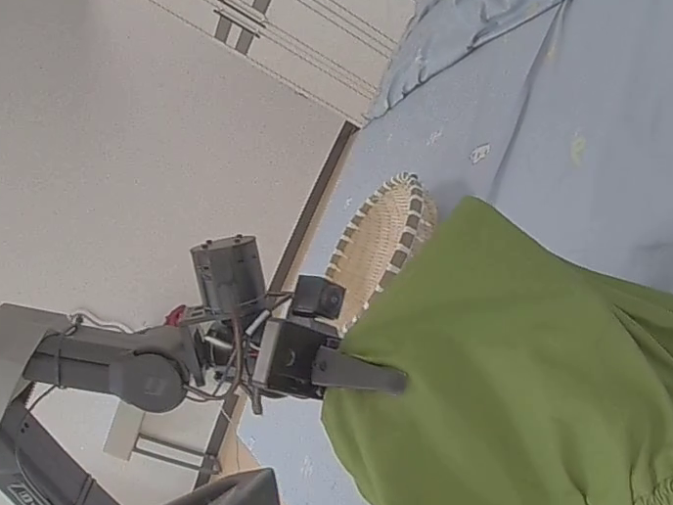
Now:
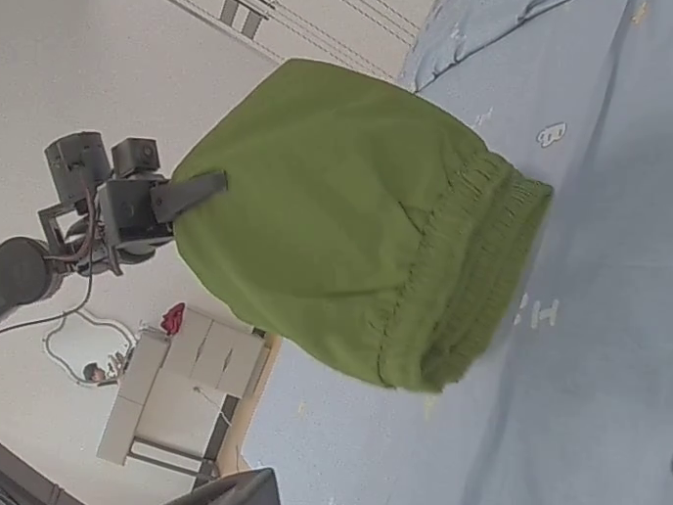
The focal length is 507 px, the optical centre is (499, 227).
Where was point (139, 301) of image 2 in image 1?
[142, 304]
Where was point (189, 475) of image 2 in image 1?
[191, 470]
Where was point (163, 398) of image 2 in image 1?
hidden
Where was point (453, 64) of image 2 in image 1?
[417, 85]
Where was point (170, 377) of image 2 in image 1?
hidden
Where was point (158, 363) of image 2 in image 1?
hidden
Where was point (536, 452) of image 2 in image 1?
hidden
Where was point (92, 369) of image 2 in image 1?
hidden
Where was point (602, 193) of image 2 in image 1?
[505, 202]
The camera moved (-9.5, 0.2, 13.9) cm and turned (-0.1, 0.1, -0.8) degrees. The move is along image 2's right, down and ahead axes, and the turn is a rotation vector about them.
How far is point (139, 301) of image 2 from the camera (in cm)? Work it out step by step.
In image 1: (142, 304)
Lens distortion: too large to triangulate
Depth ~ 294.4 cm
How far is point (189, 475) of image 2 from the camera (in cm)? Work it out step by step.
In image 1: (191, 470)
Lens distortion: too large to triangulate
Depth ~ 288.0 cm
